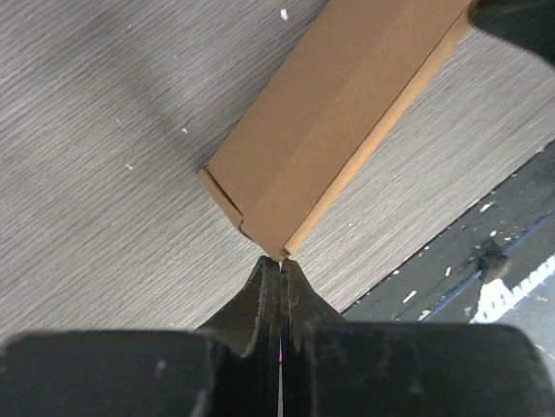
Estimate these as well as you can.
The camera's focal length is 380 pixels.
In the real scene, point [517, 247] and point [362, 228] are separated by 16.0 cm, point to point.
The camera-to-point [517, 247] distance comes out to 32.3 cm.
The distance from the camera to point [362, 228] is 26.5 cm.
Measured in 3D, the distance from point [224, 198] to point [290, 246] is 5.1 cm.
